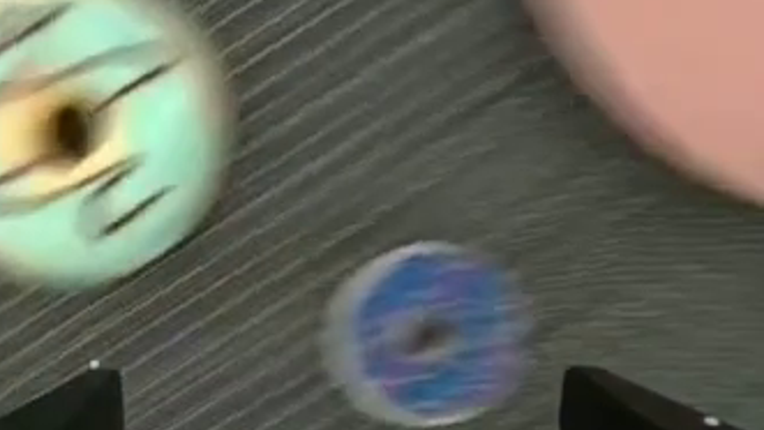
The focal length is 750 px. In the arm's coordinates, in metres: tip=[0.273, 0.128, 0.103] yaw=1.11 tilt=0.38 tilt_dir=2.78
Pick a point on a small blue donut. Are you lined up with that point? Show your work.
Small blue donut: at (425, 334)
Where the gripper would land: (331, 351)
Offset right in the image ~ 0.024 m
Offset up in the image ~ 0.005 m
Image right, in the arm's axes = (cos(yaw), sin(yaw)) = (cos(1.11), sin(1.11)) = (0.445, 0.896)
Image up, in the arm's axes = (-sin(yaw), cos(yaw)) = (-0.896, 0.445)
Move = offset right * image right + offset up * image up = 0.024 * (0.445, 0.896) + 0.005 * (-0.896, 0.445) = (0.006, 0.024) m
Goal = tip + move = (0.273, 0.128) + (0.006, 0.024) = (0.279, 0.152) m
Distance to move = sqrt(0.006**2 + 0.024**2) = 0.025 m
Lined up (within 0.02 m)? 0.025 >= 0.02, so no
